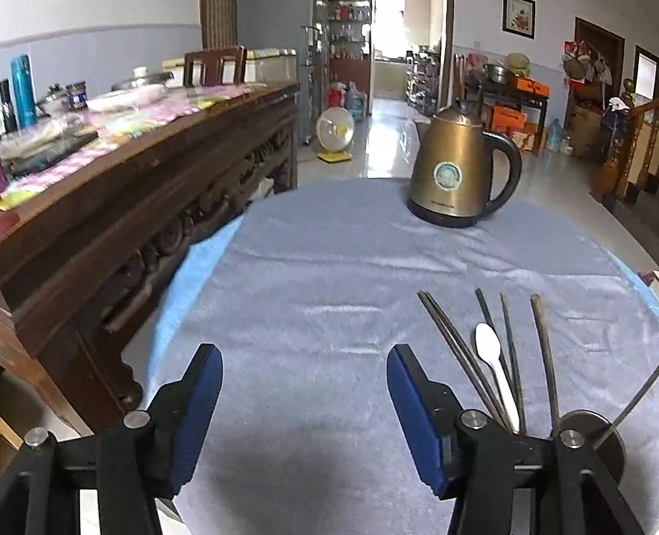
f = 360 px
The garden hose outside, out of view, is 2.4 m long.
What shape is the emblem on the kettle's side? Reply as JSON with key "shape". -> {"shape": "round"}
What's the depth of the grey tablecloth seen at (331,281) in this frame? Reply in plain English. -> The grey tablecloth seen at (331,281) sits 495 millimetres from the camera.
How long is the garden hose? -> 2.4 m long
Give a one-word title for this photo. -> Kettle
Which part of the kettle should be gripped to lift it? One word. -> Handle
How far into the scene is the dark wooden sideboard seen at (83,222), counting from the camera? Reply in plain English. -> The scene depth at the dark wooden sideboard seen at (83,222) is 289 millimetres.
